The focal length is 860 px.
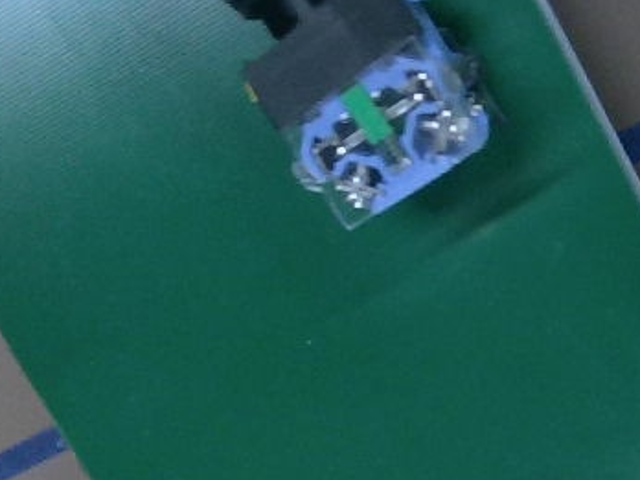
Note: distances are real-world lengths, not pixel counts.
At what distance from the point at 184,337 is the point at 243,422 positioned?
0.024 m

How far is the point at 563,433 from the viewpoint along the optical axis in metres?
0.184

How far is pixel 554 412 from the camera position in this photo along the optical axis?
18.4cm

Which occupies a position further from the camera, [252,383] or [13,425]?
[13,425]

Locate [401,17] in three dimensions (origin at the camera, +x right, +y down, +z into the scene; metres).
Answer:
(0.015, -0.041, 0.157)

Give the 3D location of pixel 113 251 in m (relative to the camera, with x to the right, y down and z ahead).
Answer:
(-0.048, 0.003, 0.205)

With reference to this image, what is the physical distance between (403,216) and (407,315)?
0.073 ft

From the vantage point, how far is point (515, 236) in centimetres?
17.9

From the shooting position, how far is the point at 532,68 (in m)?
0.172

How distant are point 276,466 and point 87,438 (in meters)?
0.048

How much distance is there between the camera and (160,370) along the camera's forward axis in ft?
0.681

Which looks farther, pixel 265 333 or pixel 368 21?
pixel 265 333

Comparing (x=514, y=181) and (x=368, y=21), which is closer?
(x=368, y=21)

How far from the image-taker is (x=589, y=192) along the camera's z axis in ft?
0.569

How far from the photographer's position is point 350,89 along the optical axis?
0.522ft

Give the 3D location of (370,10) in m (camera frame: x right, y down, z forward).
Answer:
(0.009, -0.042, 0.157)

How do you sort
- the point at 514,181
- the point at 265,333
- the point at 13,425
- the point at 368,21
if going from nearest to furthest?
the point at 368,21
the point at 514,181
the point at 265,333
the point at 13,425

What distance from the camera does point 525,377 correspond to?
0.605 ft

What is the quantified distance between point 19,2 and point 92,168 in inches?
1.55

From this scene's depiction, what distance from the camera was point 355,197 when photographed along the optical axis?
0.555 ft

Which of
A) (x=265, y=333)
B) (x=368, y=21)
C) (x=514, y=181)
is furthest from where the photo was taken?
(x=265, y=333)

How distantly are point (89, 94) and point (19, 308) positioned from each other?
0.179ft

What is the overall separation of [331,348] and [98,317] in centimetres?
5.7
